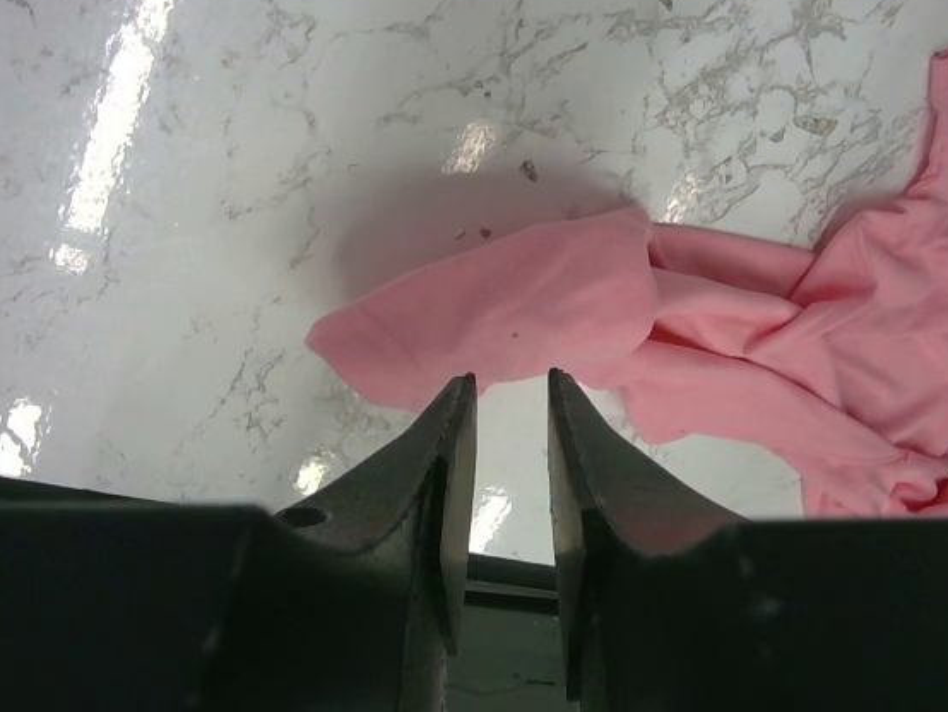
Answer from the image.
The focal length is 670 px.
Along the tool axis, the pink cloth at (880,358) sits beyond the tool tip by 159mm.
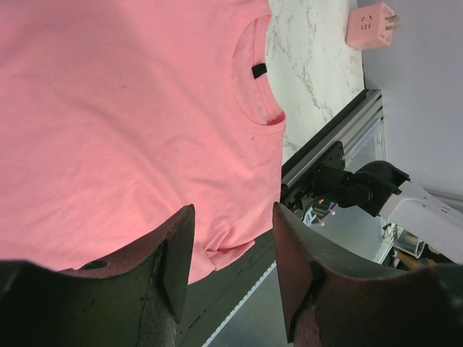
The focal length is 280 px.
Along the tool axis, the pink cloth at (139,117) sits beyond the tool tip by 154mm.
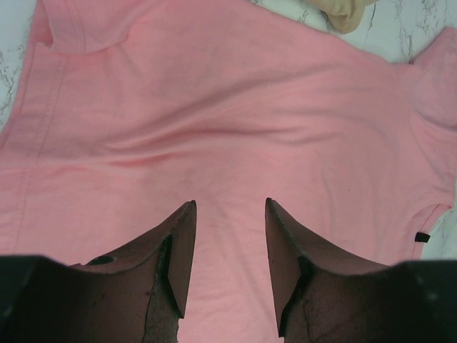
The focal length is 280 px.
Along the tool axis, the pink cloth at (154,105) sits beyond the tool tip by 142mm.
